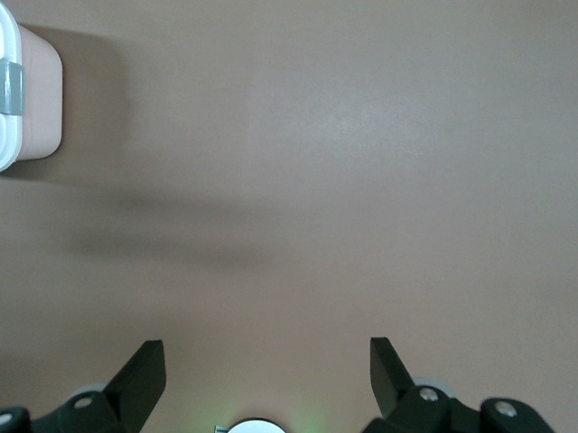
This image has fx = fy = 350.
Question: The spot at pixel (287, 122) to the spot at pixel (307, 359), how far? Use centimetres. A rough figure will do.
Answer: 45cm

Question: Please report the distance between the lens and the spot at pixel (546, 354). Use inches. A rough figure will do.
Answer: 27in

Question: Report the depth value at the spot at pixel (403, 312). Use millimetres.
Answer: 667mm

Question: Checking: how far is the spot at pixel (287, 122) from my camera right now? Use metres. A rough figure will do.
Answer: 0.60m

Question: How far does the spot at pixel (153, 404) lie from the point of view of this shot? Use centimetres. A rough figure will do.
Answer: 14cm

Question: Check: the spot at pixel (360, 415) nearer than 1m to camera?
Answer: yes

